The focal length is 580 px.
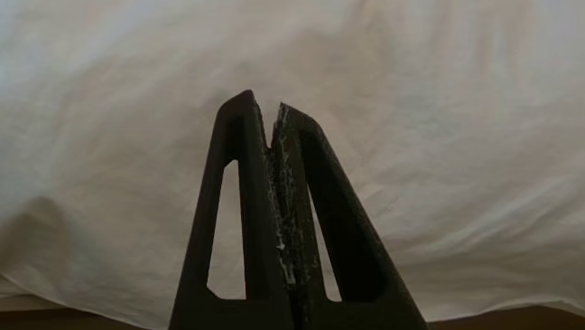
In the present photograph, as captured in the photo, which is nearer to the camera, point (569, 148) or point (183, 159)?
point (183, 159)

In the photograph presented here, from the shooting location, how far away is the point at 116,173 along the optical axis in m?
0.362

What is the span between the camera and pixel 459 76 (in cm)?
40.3

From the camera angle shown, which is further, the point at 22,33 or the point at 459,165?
the point at 459,165

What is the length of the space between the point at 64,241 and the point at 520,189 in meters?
0.309

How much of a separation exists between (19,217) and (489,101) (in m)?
0.319

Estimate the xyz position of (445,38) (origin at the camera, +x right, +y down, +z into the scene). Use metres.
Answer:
(0.102, -0.085, 0.405)

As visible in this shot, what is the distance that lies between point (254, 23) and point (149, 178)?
0.390ft

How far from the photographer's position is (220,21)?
36.8 centimetres

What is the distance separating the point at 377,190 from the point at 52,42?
23.3 centimetres

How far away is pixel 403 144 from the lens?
15.87 inches

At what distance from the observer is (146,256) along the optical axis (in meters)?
0.391

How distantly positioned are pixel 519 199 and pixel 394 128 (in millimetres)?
97

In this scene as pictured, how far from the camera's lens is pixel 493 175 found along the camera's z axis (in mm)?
408

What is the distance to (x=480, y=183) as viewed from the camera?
40.9cm

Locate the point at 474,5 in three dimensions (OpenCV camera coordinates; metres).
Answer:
(0.124, -0.109, 0.414)

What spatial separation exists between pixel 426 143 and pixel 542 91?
0.273ft

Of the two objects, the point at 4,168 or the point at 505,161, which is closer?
the point at 4,168

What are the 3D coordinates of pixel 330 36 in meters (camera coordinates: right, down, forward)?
(0.024, -0.084, 0.384)

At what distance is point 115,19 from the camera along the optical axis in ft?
1.189

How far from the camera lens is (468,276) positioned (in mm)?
448
